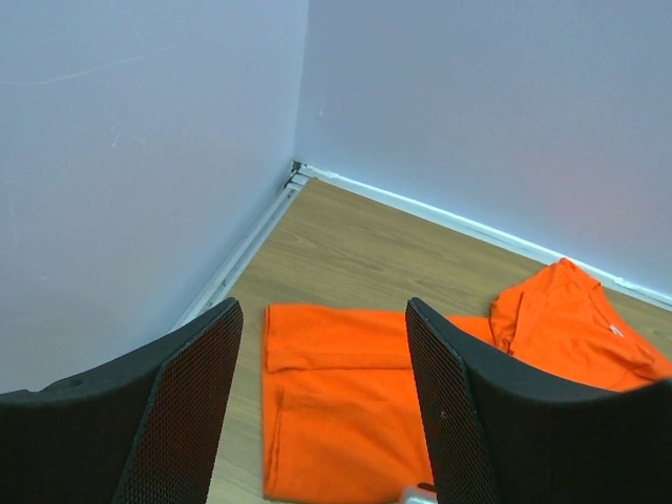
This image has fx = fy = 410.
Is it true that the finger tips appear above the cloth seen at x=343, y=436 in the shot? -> yes
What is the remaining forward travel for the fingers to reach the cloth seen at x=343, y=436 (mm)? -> 46
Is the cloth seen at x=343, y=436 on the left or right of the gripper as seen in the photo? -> right
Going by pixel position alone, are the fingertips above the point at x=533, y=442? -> yes
